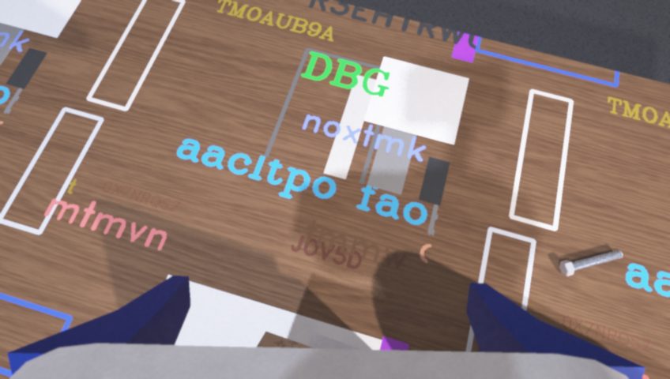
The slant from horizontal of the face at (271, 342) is 53°.
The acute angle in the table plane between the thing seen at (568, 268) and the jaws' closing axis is 16°.
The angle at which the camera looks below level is 68°.
